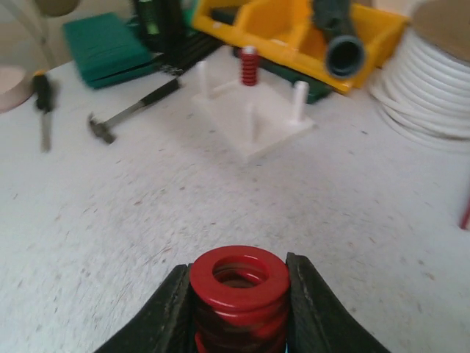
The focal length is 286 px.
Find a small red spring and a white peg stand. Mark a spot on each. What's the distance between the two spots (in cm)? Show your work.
Small red spring: pixel (249, 66), depth ≈ 43.0 cm
White peg stand: pixel (249, 117), depth ≈ 34.0 cm
Offset in the image plane ≈ 9.6 cm
Depth offset = 43.0 − 34.0 = 9.0 cm
Distance = √(offset in the image plane² + depth offset²) = √(9.6² + 9.0²) = 13.2 cm
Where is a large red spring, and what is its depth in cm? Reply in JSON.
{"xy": [238, 294], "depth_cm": 7.7}
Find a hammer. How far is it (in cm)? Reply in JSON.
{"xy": [125, 114], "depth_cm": 43.8}
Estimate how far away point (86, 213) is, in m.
0.332
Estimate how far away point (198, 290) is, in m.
0.078
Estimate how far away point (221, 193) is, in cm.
34.5
